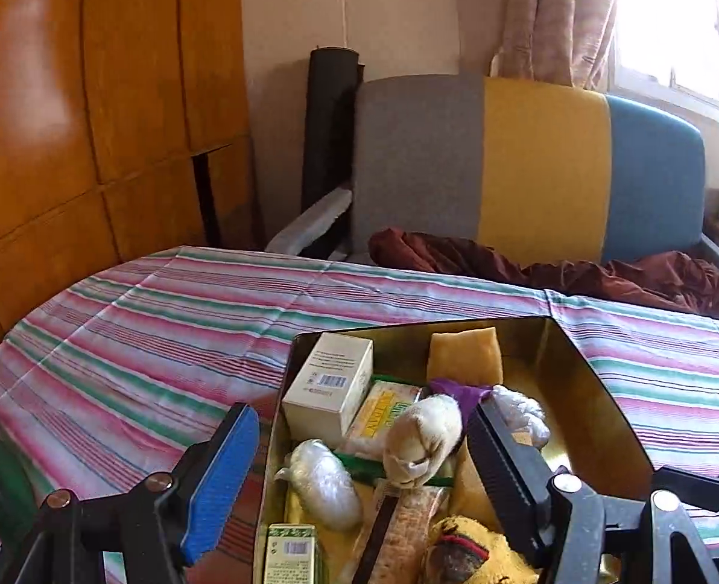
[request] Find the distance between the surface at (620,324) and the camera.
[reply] about 41.8 centimeters
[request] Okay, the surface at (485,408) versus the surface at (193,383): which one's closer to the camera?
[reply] the surface at (485,408)
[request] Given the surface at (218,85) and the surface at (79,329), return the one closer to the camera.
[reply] the surface at (79,329)
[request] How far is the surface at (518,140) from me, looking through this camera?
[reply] about 88.1 centimeters
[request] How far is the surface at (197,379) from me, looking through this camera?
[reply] about 37.5 centimeters
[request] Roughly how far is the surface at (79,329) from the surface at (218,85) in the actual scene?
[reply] about 98.6 centimeters
